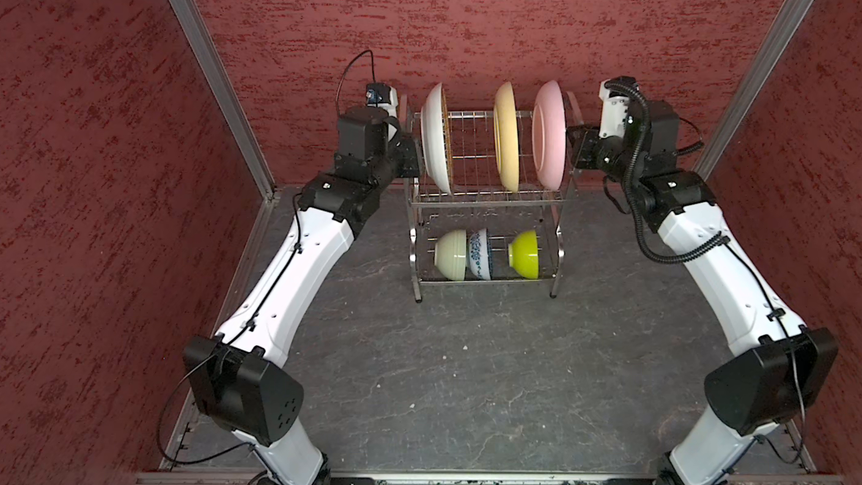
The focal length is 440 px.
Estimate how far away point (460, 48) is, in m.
0.940
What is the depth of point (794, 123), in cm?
89.6
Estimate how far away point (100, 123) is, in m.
0.688
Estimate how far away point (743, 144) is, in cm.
105.7
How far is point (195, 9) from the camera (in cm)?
88.3
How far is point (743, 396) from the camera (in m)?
0.470
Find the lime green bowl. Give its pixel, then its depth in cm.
(524, 251), 93.5 cm
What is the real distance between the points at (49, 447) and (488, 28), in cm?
98.9
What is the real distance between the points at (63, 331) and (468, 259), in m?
0.662
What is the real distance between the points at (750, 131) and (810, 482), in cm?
72.4
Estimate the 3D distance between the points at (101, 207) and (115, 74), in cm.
21.8
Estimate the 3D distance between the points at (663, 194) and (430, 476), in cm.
62.4
